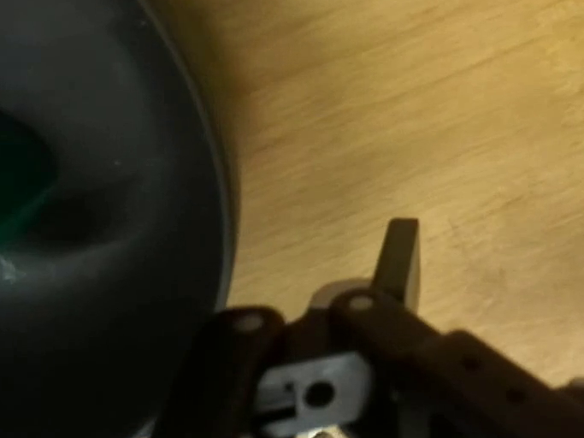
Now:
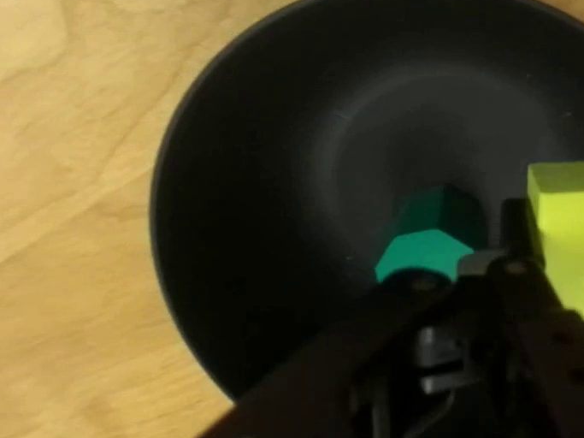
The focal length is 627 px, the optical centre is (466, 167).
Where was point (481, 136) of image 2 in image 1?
[30, 42]
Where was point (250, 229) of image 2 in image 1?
out of view
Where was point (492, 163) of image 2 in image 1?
[49, 82]
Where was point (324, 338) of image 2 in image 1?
on the gripper
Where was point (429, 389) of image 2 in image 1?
on the gripper
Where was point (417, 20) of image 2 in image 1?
out of view
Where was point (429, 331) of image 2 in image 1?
on the gripper
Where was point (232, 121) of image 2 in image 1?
out of view
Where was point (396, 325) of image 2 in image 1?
on the gripper
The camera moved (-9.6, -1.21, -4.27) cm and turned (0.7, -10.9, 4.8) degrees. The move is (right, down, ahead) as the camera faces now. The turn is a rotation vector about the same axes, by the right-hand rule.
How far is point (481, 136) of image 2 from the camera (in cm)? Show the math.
In image 1: (30, 42)
Lens distortion: small
Without the rotation = (30, 42) rotated by (-0.7, 10.9, -4.8) degrees = (181, 91)
Shift in x = 181 − 481 = -300 px
Pixels from centre = 181 − 466 = -285 px
Depth = (focal length × move right − pixels from centre × move ahead) ÷ shift = (627 × (-9.6) − (-285) × (-4.27)) ÷ (-300) = (-6019.2 − 1216.95) ÷ (-300) = -7236.15 ÷ (-300) = 24.1 cm
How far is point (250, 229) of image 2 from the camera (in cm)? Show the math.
In image 1: out of view, so can't triangulate
Estimated depth ≈ 22.3 cm
